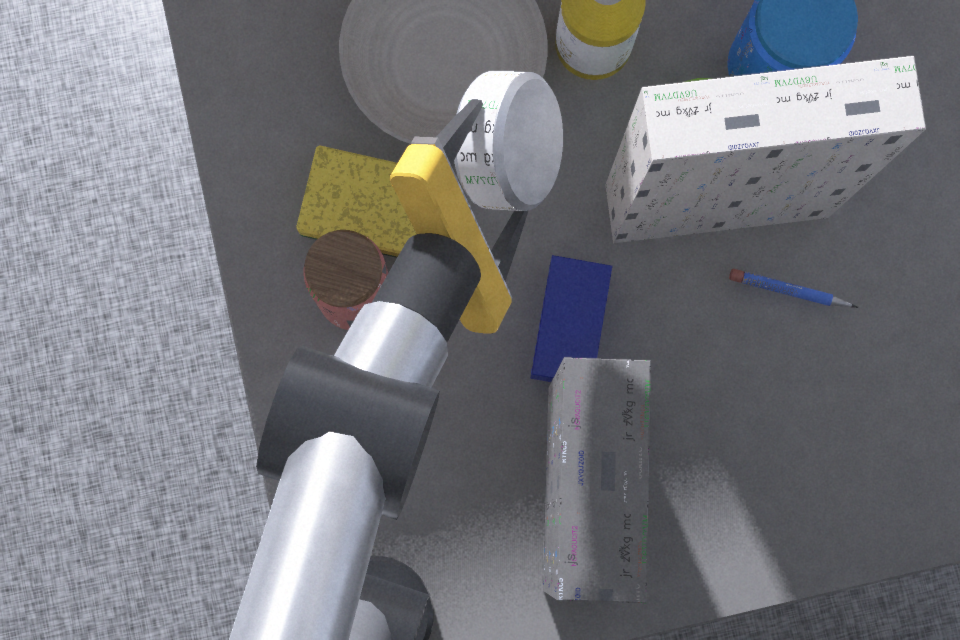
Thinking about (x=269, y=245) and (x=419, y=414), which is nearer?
(x=419, y=414)

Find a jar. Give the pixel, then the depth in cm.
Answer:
[343,274], 119.3 cm

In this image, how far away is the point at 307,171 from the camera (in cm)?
133.8

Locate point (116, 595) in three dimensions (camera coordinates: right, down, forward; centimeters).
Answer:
(-45.5, 34.5, 198.7)

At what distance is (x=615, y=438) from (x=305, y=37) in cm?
48.4

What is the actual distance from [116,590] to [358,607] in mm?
1012

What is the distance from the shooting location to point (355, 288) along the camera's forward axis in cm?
119.1

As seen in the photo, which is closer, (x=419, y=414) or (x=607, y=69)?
(x=419, y=414)

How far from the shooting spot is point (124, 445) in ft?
6.60

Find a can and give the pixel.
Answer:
[511,142]

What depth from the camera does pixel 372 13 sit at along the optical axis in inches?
52.58

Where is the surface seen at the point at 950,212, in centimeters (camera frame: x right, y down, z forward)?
(39.6, -9.0, 133.6)

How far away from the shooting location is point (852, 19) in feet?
4.01

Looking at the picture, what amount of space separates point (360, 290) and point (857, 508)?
1.477ft

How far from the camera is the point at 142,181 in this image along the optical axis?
6.760 feet

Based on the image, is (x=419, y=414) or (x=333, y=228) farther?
(x=333, y=228)

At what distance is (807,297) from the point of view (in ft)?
4.32

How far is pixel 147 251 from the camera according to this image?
2.05 m

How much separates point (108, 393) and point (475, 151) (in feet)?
3.90
